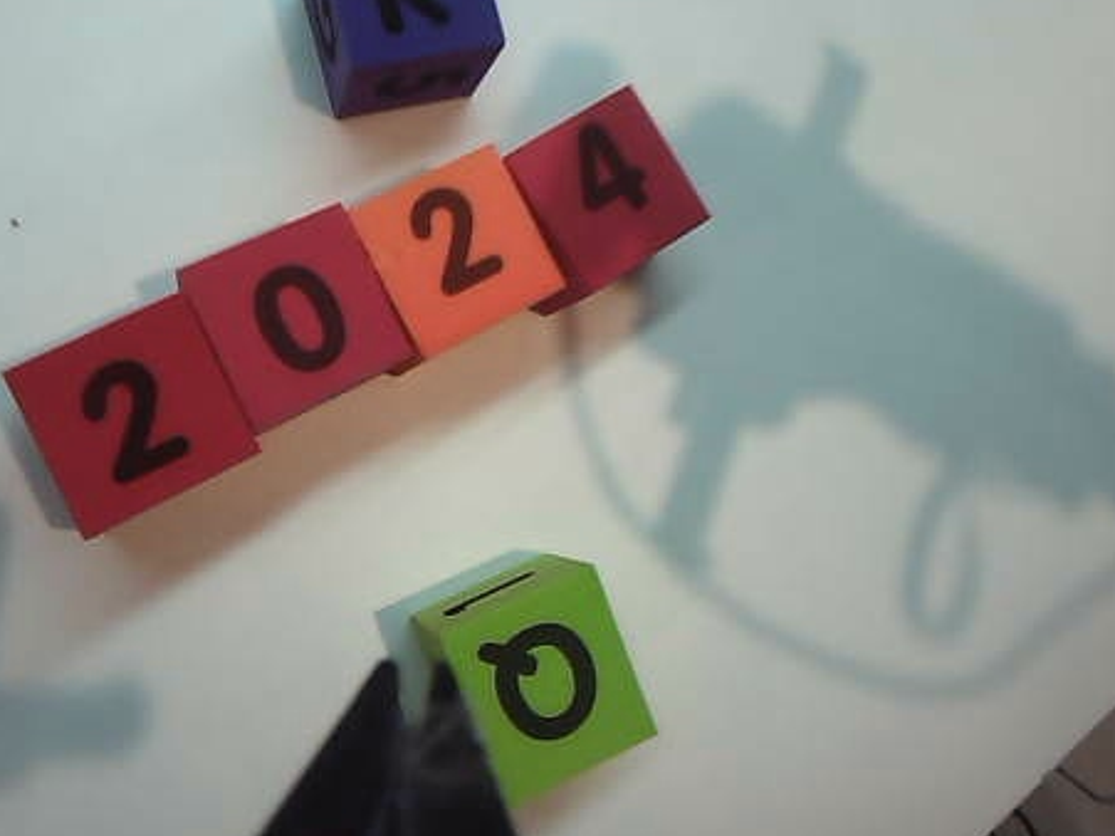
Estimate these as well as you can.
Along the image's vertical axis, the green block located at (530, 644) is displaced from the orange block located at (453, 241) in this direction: down.
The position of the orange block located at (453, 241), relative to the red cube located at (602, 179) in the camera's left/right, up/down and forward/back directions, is 46 mm left, 20 mm down and 17 mm back.
